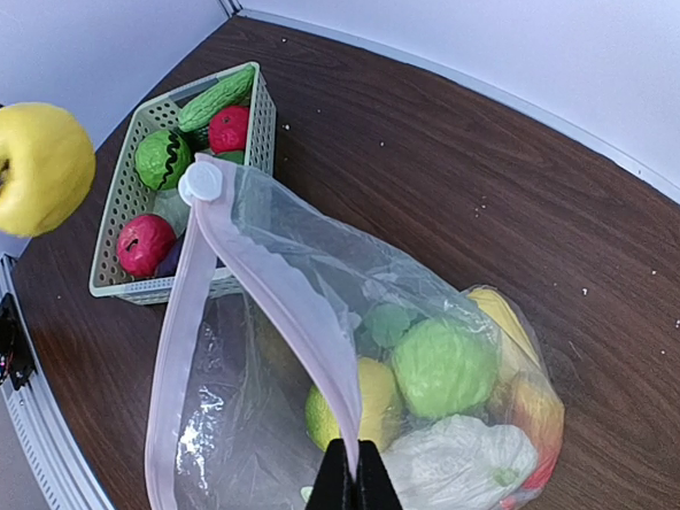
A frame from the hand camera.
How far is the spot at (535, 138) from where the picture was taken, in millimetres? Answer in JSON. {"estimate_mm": 400}
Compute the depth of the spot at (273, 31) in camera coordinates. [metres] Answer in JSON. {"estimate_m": 0.61}
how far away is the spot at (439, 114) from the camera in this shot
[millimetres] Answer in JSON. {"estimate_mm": 446}
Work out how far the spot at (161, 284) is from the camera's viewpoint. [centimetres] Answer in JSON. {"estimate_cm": 36}
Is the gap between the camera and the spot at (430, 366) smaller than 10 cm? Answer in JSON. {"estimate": false}
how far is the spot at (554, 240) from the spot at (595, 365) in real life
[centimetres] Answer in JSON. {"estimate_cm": 13}
